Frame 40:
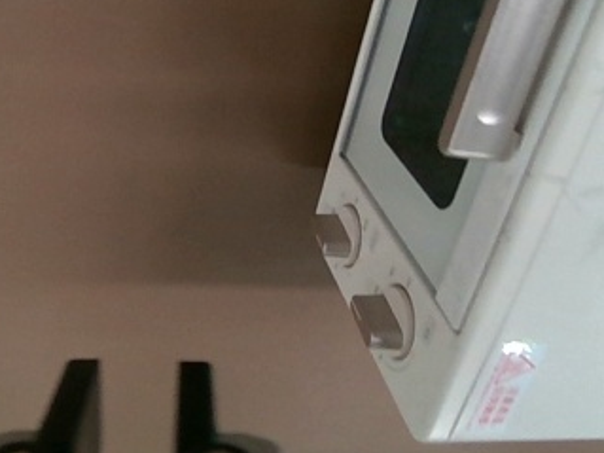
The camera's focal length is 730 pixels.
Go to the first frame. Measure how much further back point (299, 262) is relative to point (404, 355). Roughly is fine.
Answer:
~178 millimeters
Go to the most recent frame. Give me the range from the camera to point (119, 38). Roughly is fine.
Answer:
~412 millimeters
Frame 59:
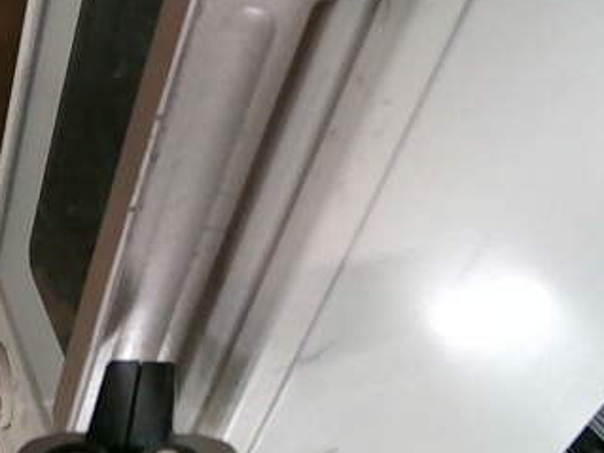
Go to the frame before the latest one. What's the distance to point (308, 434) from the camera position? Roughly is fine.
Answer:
~667 millimeters
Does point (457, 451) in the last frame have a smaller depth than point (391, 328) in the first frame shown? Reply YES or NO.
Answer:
YES
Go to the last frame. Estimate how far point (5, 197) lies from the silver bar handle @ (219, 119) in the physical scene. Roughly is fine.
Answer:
~203 millimeters
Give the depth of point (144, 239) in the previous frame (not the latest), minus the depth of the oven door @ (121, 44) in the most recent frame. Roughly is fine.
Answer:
290 millimeters
